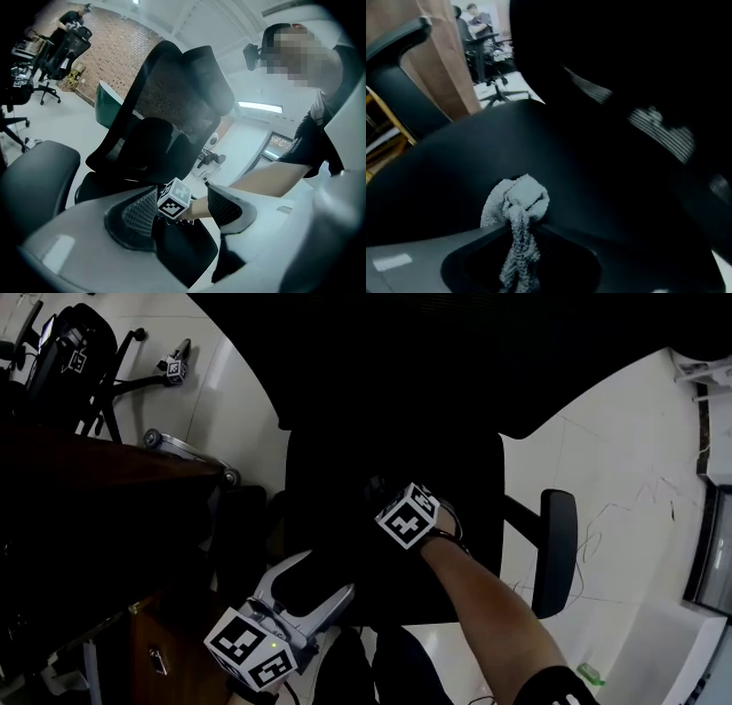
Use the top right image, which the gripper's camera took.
What's nearer the camera in this picture, pixel (461, 69) or the cloth at (519, 196)?
cloth at (519, 196)
Checking: how far is pixel (430, 75) from the cloth at (519, 196)? (in centimeters) A rough figure will do. Leave out the unit.
53
From the camera, how far is pixel (461, 98)? (in centimeters) A rough figure will do. Leave out the unit.
39
which one is more distant pixel (430, 75) or pixel (515, 248)
pixel (430, 75)
Are the camera and pixel (518, 224) separated by more than 20 cm? (Y/N)
N
How much larger is the depth of pixel (452, 107) than that of pixel (437, 62)? (in centimeters) A rough figure will do. Leave out the unit.
13
